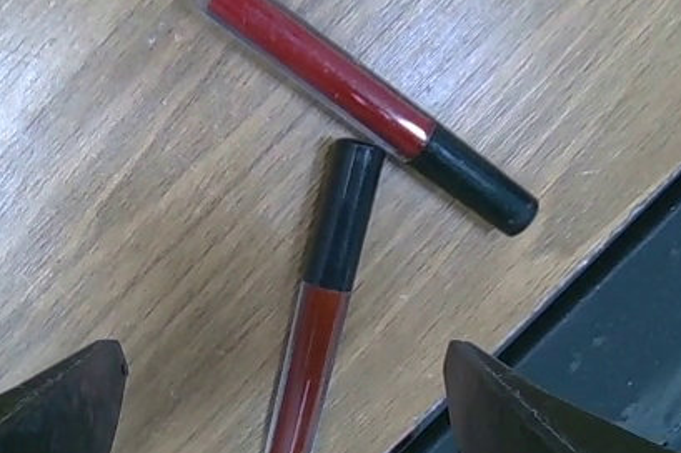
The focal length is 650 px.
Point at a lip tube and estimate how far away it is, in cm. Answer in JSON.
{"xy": [333, 77], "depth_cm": 15.9}
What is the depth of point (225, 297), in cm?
17.8
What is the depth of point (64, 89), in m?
0.16
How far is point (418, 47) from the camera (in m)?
0.17
